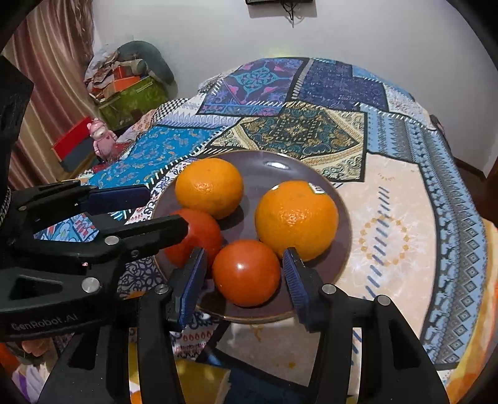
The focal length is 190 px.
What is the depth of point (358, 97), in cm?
29.9
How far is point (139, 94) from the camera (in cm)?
111.9
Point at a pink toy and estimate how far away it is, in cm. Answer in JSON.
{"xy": [104, 138], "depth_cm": 71.7}
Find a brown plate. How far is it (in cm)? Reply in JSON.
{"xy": [261, 170], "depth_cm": 22.6}
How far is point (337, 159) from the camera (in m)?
0.242
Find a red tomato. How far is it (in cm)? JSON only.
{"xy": [246, 268], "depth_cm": 11.6}
